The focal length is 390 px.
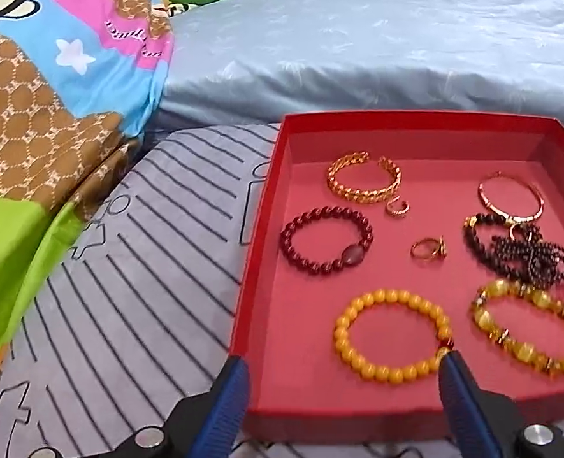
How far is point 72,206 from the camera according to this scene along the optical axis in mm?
359

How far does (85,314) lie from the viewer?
25.6 centimetres

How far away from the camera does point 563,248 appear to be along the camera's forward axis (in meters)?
0.209

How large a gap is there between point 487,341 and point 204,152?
309 mm

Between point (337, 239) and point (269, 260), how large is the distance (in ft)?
0.177

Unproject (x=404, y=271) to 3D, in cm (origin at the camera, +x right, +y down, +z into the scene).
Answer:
(7.8, 2.7, 24.1)

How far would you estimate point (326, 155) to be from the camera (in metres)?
0.332

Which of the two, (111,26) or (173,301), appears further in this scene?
(111,26)

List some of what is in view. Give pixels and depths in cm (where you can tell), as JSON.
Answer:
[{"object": "small gold hoop", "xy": [397, 207]}, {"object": "striped grey cloth", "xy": [139, 251], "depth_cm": 29.6}, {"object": "thin gold bangle", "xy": [512, 197]}, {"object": "pale blue quilt", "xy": [438, 53], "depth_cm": 43.5}, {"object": "small gold ring", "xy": [429, 249]}, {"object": "gold woven cuff", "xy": [365, 179], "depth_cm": 31.2}]

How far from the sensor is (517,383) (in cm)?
16.9

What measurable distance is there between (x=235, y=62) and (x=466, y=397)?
0.474 m

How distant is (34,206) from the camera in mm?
312

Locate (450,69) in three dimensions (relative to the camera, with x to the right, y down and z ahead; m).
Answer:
(0.188, -0.188, 0.396)

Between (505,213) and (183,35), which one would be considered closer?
(505,213)

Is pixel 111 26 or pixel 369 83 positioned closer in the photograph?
pixel 369 83

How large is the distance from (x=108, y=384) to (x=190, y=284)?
0.089 metres

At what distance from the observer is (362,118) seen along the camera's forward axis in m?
0.306

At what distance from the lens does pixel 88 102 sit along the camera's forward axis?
0.430 meters
